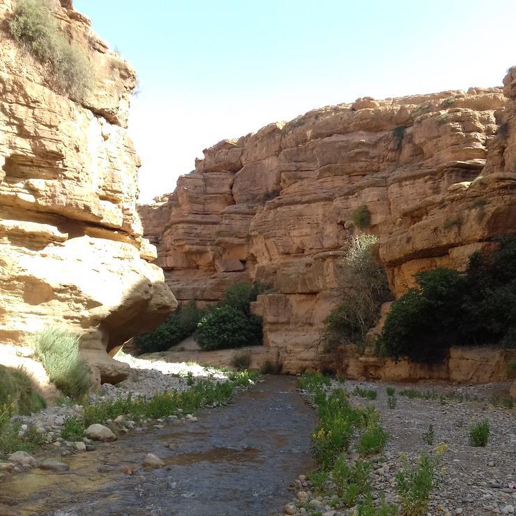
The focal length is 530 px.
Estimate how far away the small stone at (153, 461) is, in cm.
844.5
